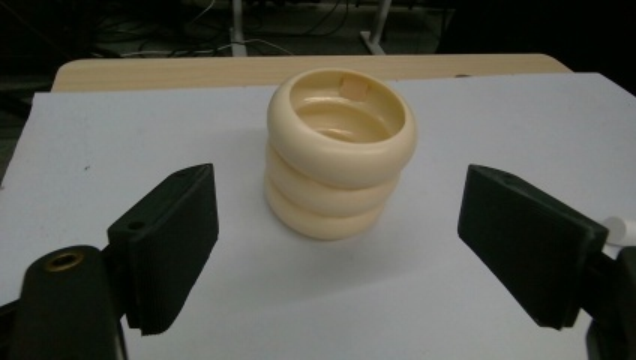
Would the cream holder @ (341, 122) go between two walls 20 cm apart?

yes

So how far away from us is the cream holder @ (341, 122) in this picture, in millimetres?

~270 mm

